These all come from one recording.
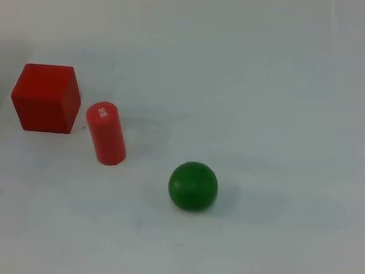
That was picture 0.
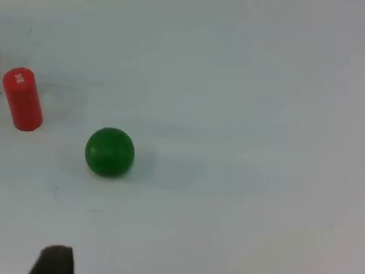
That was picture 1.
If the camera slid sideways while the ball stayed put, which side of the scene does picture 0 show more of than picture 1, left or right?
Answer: Left
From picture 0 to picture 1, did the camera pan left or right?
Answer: Right
